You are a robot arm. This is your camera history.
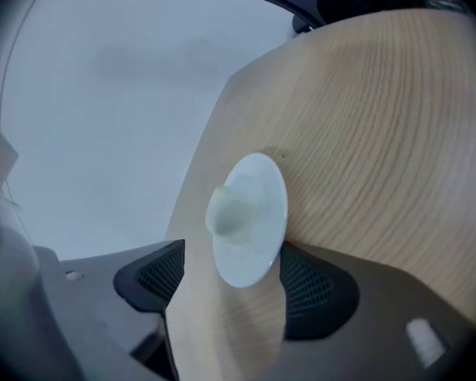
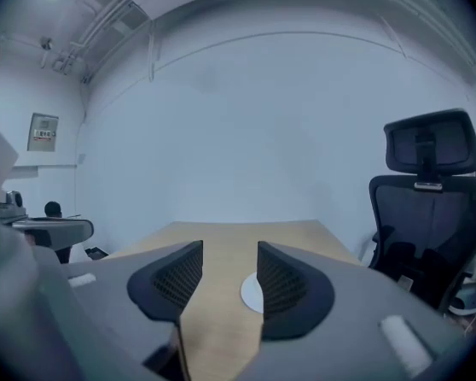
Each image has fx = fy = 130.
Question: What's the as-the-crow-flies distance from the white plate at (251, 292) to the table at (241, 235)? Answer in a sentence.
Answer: The distance from the white plate at (251, 292) to the table at (241, 235) is 34.3 cm.

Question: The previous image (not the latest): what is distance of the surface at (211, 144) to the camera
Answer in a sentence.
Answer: The camera is separated from the surface at (211, 144) by 35.1 cm.

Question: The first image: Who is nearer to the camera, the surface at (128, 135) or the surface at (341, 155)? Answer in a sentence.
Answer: Out of the surface at (128, 135) and the surface at (341, 155), closest to the camera is the surface at (341, 155).

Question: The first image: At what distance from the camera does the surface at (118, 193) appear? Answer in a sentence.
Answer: The z-distance from the camera to the surface at (118, 193) is 47.2 cm.

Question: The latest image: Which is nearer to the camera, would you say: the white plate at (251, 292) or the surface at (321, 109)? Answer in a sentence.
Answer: Of the white plate at (251, 292) and the surface at (321, 109), the lower depth value goes to the white plate at (251, 292).

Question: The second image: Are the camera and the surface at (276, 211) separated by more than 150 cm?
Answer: no

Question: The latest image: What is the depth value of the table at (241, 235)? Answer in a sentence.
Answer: The estimated depth of the table at (241, 235) from the camera is 63.4 cm.

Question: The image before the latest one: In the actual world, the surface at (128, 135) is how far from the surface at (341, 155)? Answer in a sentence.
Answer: The estimated distance from the surface at (341, 155) to the surface at (128, 135) is 62.0 cm.

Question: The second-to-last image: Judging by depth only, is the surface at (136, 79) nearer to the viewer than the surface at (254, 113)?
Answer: no

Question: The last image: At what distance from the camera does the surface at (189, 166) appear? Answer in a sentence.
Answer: The distance from the camera to the surface at (189, 166) is 82.5 cm.

